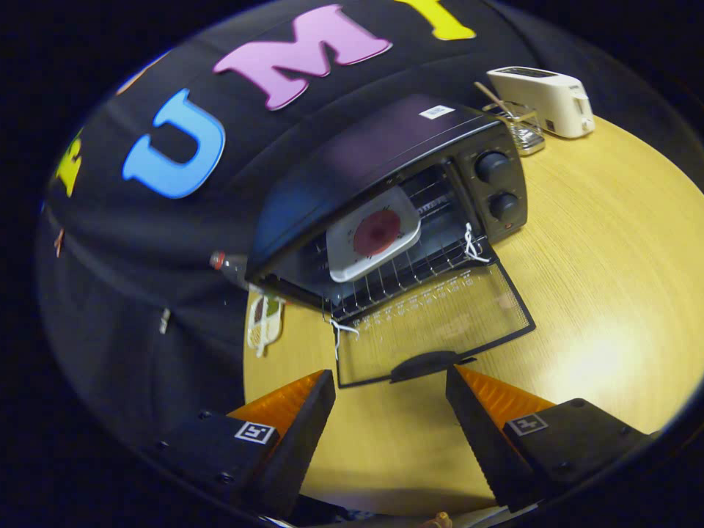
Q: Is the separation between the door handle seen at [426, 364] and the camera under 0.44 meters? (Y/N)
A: Y
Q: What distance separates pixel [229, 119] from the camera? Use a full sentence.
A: The distance from the camera to pixel [229, 119] is 0.43 meters.
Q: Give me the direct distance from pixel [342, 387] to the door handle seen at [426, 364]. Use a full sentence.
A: The direct distance between pixel [342, 387] and the door handle seen at [426, 364] works out to 0.15 meters.
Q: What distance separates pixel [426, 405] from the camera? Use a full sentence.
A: The z-distance from the camera to pixel [426, 405] is 0.25 meters.
